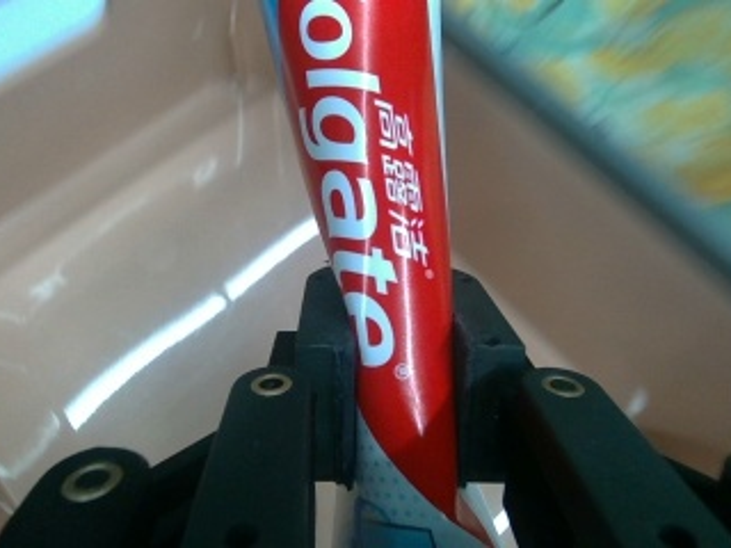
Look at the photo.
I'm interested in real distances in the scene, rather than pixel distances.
Question: Straight-line distance, the point at (521,37) to the point at (718,512)?
Answer: Approximately 9.2 inches

Question: Locate the toothpaste tube with one point. Answer "skip" if you can't see it.
Answer: (364,206)

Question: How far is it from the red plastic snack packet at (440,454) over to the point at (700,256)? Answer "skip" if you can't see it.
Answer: skip

Question: What's the length of the vector from the point at (574,199) to the point at (147,67)?
Answer: Approximately 6.3 inches

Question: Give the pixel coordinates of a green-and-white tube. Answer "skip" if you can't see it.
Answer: skip

